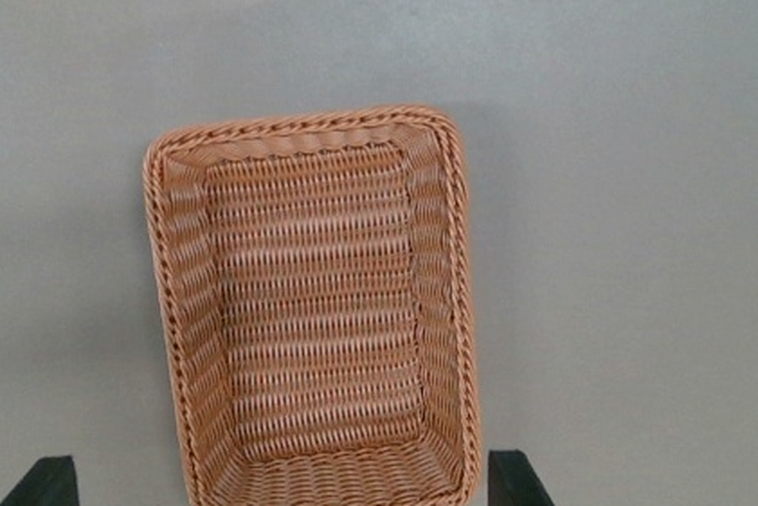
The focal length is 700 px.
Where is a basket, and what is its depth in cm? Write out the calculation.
Pixel: (308, 234)
Opposite edges: (167, 334), (471, 304)
Size in the image = sqrt((471 - 167)**2 + (334 - 304)**2) = 305 px
True size ~ 24.1 cm
Depth = focal length * true size / size in the image = 700 * 24.1 / 305 = 55.3 cm
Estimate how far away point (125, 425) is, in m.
0.625
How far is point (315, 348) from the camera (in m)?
0.614
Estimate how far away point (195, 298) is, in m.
0.577
